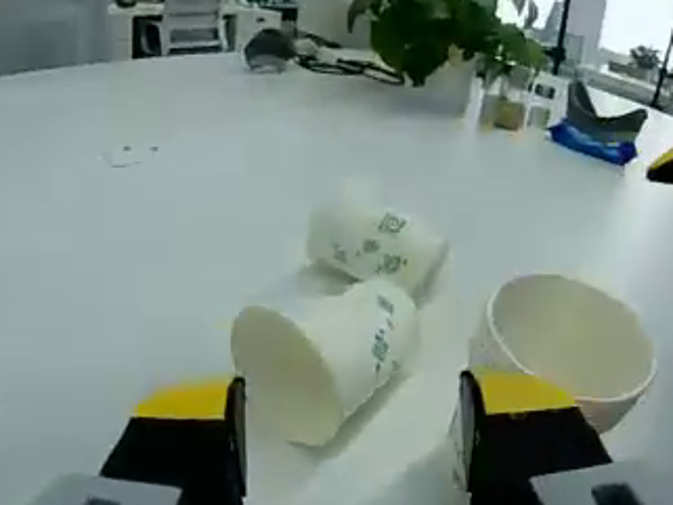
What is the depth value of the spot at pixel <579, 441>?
About 7 centimeters from the camera.
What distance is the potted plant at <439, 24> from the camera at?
Close to 68 centimeters.
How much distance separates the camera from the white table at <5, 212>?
Estimated at 34 centimeters.
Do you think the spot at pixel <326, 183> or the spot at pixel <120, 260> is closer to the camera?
The nearer one is the spot at pixel <120, 260>.
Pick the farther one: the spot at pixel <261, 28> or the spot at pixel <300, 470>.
the spot at pixel <261, 28>
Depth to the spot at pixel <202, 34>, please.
264 centimeters from the camera.
